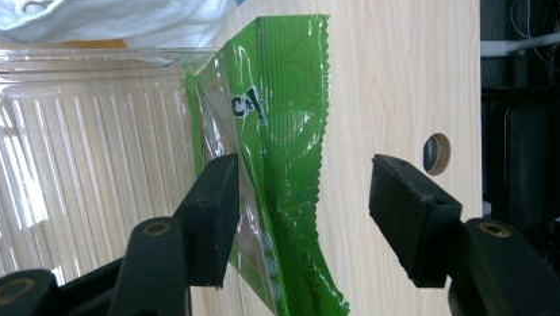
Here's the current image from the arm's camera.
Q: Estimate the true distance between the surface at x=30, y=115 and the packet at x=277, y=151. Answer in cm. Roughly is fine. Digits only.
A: 18
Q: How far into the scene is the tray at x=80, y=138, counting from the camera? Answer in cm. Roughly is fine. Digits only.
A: 19
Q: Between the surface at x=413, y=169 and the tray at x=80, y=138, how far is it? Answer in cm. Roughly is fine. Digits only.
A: 20
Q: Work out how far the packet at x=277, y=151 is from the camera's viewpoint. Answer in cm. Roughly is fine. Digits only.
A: 10
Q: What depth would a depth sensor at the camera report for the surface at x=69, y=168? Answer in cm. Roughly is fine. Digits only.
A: 19
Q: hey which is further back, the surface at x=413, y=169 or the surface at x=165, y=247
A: surface at x=413, y=169
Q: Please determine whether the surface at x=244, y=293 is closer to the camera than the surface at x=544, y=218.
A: Yes
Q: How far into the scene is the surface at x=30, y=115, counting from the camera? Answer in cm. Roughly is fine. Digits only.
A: 18
